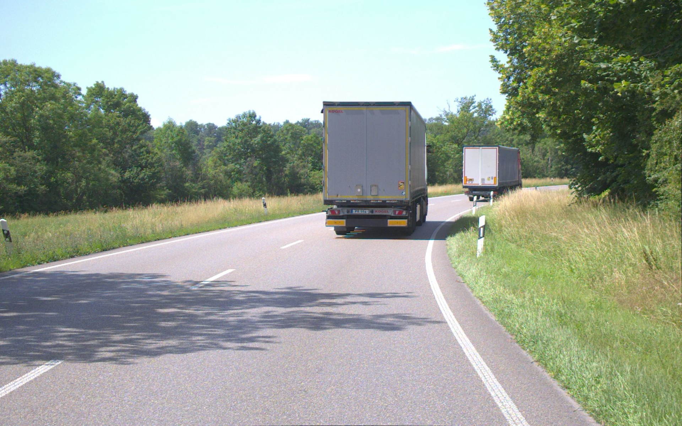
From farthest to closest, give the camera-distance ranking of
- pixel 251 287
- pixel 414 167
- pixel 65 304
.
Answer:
pixel 414 167 → pixel 251 287 → pixel 65 304

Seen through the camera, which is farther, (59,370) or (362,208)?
(362,208)

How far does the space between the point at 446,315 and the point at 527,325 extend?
7.60ft

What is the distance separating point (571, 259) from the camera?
23.4 meters

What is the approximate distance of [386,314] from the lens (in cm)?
1483

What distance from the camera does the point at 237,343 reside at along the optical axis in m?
11.9

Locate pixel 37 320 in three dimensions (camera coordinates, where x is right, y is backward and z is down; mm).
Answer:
(-3469, -14021, 1278)

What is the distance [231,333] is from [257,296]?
14.1 feet

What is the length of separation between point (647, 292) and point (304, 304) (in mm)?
4437

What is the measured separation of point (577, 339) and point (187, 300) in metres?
6.80

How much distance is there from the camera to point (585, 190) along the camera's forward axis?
4630cm

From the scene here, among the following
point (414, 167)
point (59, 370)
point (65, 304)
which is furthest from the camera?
point (414, 167)

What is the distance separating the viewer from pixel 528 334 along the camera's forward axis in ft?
40.3

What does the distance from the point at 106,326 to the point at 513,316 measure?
15.1 ft

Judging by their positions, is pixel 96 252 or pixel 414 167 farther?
pixel 414 167

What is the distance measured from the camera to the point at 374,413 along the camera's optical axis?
837 cm

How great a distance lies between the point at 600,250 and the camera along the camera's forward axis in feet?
67.9

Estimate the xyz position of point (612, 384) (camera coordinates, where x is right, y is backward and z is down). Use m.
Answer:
(1.95, -8.66, 1.24)

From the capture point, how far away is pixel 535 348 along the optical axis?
452 inches

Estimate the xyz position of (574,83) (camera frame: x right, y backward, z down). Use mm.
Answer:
(6398, -32995, -3372)

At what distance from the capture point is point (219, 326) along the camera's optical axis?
44.1 feet

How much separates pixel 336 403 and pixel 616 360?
2.66m

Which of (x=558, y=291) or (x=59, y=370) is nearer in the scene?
(x=59, y=370)
